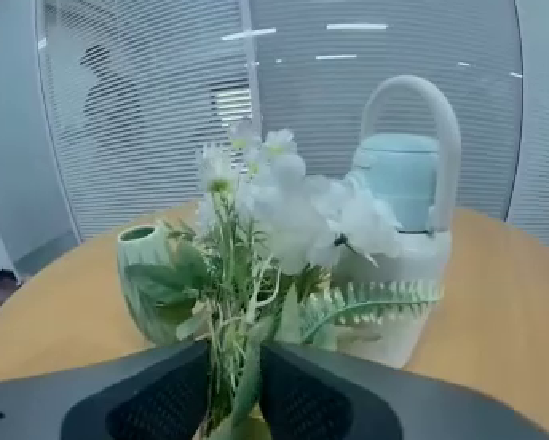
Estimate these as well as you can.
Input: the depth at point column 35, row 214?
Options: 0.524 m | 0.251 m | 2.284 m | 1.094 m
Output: 1.094 m
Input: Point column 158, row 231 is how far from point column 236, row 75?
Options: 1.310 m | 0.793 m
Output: 0.793 m
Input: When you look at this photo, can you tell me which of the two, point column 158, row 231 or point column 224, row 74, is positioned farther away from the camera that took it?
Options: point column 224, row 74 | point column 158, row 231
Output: point column 224, row 74
